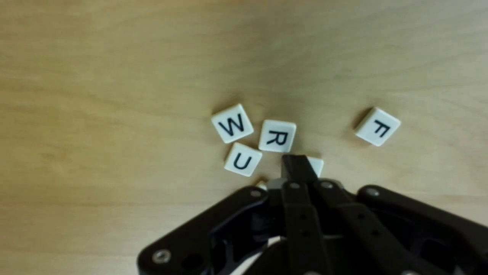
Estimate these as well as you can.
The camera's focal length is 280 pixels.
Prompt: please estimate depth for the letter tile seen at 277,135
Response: roughly 15.9 centimetres

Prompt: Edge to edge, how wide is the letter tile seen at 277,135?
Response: roughly 1.9 centimetres

